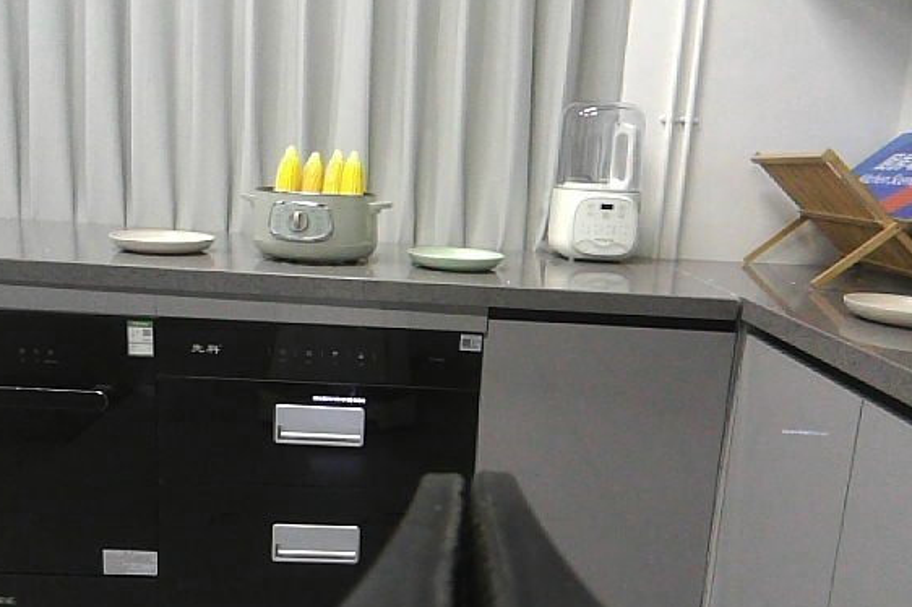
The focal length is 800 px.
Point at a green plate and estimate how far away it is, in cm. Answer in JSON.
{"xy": [456, 258], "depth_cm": 156.7}
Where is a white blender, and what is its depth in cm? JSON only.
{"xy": [599, 180], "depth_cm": 191.6}
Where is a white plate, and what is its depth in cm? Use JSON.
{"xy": [159, 241], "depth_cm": 157.5}
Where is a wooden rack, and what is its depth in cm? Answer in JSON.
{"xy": [856, 211], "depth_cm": 167.4}
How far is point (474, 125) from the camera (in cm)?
199.8
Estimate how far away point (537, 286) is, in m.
1.473
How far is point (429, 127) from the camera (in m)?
2.011
